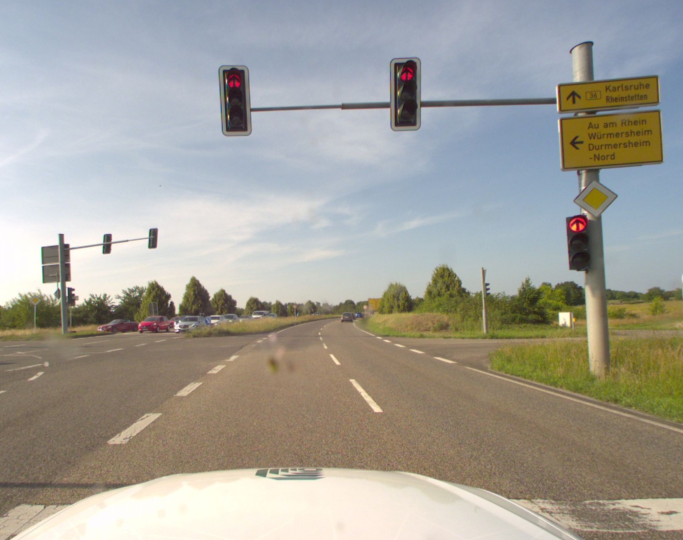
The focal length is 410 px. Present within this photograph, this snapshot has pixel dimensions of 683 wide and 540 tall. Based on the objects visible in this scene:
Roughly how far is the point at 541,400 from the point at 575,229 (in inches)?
155

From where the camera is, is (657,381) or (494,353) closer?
(657,381)

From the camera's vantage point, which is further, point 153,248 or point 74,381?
point 153,248

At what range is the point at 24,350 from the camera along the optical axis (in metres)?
16.9

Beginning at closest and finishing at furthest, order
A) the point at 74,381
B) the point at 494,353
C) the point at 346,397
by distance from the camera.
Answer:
the point at 346,397
the point at 74,381
the point at 494,353

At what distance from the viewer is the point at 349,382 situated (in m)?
9.00

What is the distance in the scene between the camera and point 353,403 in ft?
22.3

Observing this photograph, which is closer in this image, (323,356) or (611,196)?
(611,196)

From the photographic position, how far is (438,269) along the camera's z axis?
47.8 meters

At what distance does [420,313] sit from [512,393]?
3080cm

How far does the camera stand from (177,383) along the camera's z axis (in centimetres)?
846

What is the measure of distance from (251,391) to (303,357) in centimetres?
631

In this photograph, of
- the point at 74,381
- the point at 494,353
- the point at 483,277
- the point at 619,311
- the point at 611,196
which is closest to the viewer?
the point at 74,381

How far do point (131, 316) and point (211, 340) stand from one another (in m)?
56.4

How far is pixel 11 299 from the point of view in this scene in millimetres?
61367

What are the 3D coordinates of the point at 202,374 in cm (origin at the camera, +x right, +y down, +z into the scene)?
(-360, 263, 994)

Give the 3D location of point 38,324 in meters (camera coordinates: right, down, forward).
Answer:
(-42.77, 7.27, 51.85)

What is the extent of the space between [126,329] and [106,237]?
45.5 ft

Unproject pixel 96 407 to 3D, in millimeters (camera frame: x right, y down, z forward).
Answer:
(-4057, 2223, 6084)

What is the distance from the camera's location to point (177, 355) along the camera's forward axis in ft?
48.1

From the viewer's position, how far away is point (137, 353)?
15.7 metres

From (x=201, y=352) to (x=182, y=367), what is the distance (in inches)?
193

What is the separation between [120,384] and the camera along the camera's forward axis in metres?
8.24
